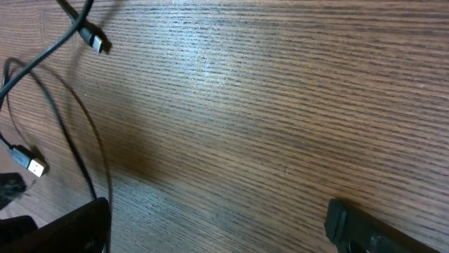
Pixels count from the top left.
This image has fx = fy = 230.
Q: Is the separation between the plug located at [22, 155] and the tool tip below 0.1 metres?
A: No.
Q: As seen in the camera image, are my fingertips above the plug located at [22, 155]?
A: No.
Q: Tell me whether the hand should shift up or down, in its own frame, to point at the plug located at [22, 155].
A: Down.
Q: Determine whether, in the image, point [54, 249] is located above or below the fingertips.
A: Below.
